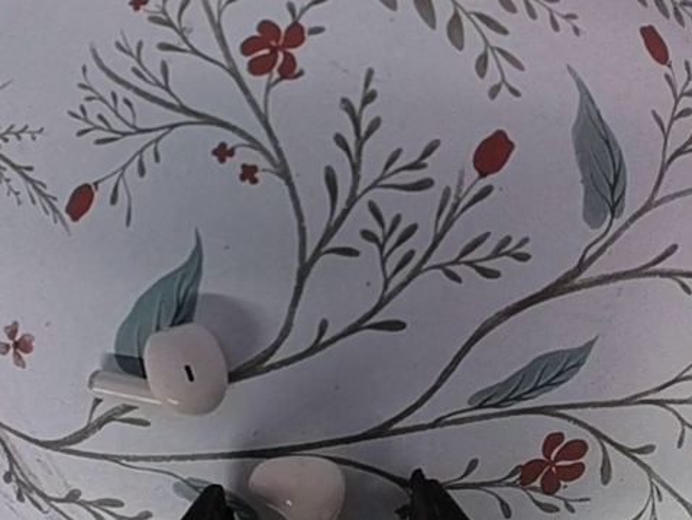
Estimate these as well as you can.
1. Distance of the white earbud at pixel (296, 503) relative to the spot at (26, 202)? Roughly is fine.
9 centimeters
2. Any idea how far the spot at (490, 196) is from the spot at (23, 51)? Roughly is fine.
11 centimeters
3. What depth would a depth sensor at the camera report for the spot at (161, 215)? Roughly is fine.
9 centimeters
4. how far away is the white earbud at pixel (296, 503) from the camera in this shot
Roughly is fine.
10 centimeters
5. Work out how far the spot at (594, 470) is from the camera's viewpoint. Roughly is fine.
10 centimeters
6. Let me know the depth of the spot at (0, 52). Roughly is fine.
9 centimeters
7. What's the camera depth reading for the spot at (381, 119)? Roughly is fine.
9 centimeters
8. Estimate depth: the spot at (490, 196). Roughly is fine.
9 centimeters
